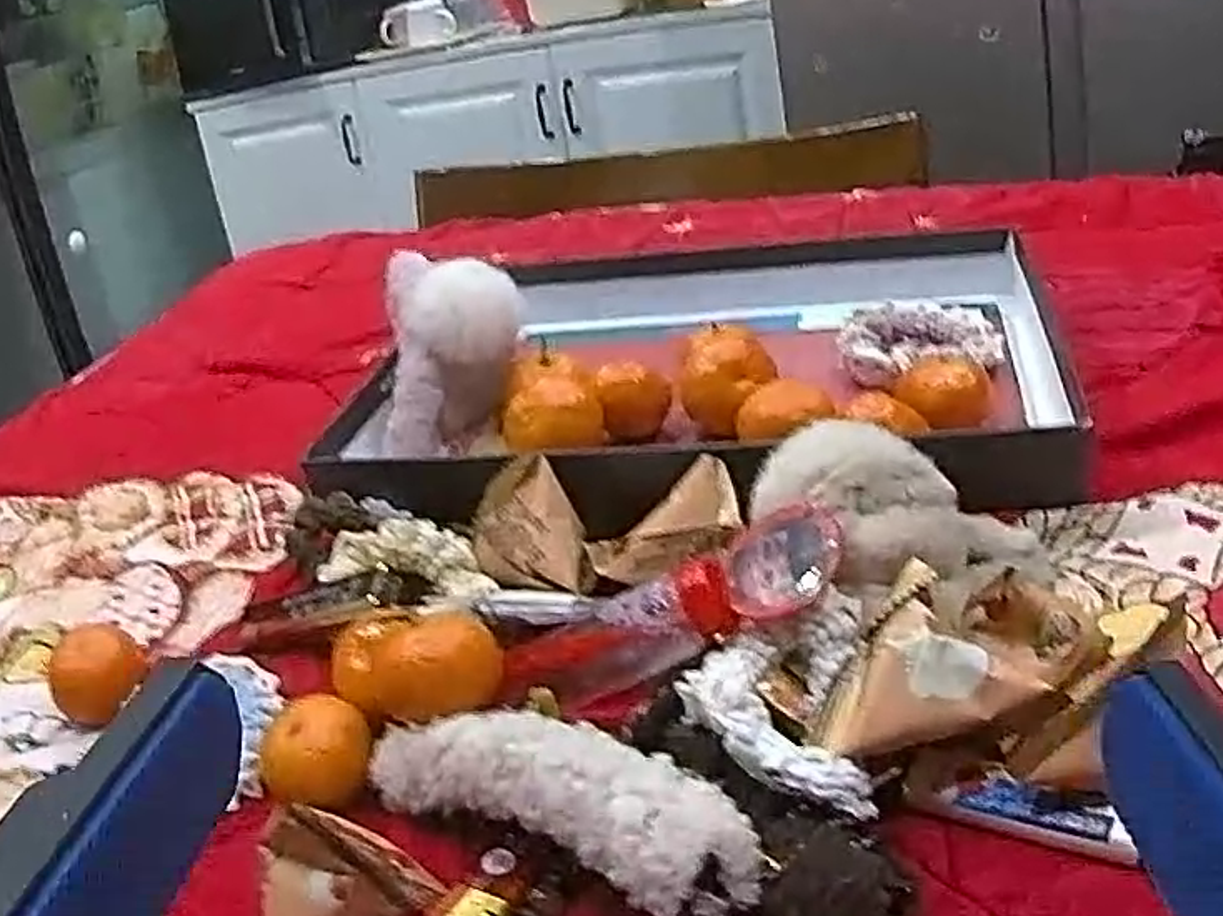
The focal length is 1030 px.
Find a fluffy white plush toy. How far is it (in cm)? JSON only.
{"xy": [452, 313], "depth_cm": 45.0}
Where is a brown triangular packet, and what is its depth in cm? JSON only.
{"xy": [332, 876], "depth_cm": 22.5}
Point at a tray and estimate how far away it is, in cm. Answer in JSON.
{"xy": [795, 290], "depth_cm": 54.6}
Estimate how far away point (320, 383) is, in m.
0.568
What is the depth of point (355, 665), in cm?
30.1
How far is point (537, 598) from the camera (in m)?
0.329
